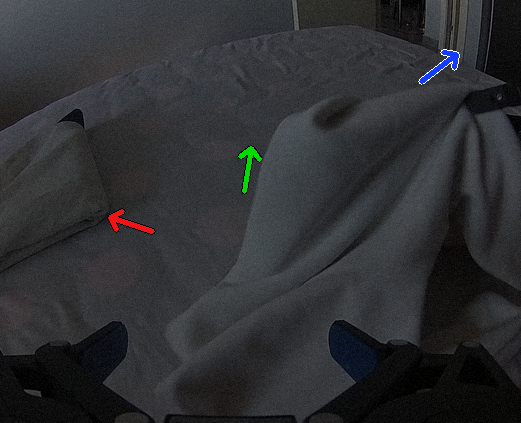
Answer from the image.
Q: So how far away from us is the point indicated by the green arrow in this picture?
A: 54.5 centimeters
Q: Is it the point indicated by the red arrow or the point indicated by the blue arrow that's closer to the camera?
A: the point indicated by the red arrow
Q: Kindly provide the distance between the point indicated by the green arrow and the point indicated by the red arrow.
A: 25.1 centimeters
